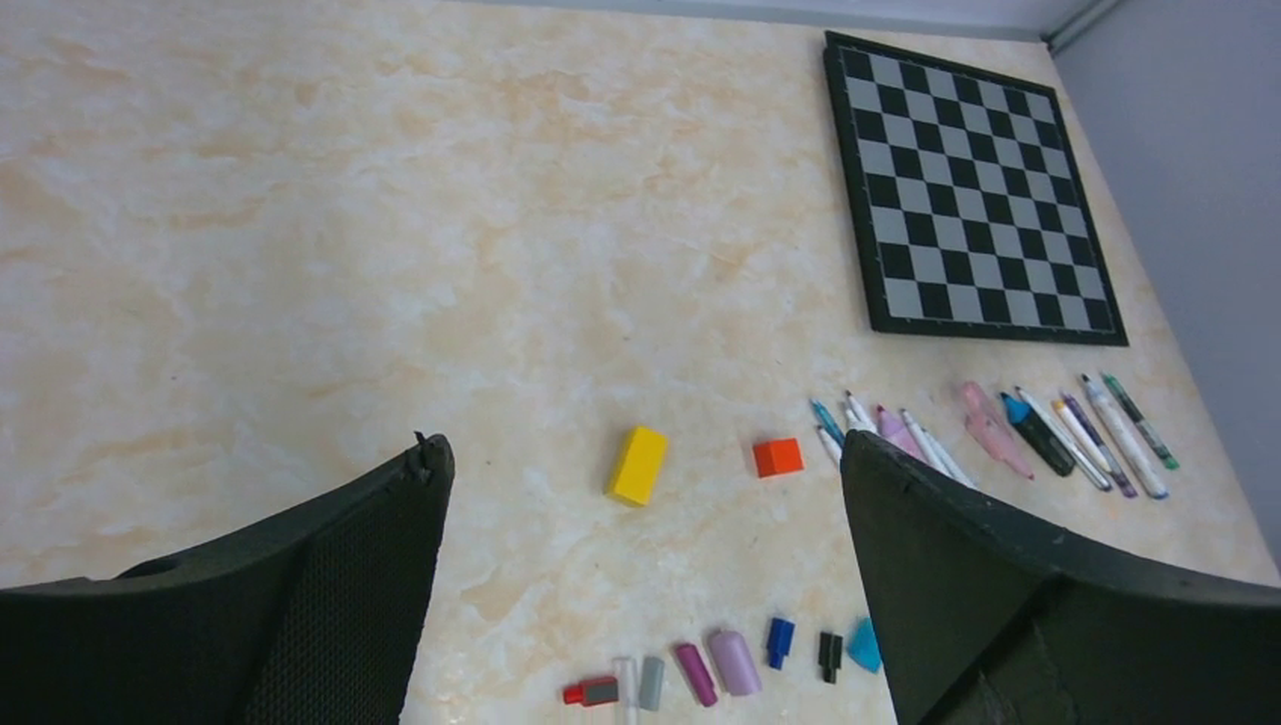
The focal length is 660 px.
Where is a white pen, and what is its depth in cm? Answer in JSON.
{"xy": [1095, 396], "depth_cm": 65.1}
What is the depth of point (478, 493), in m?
0.426
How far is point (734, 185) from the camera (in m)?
0.573
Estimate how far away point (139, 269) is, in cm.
39.6
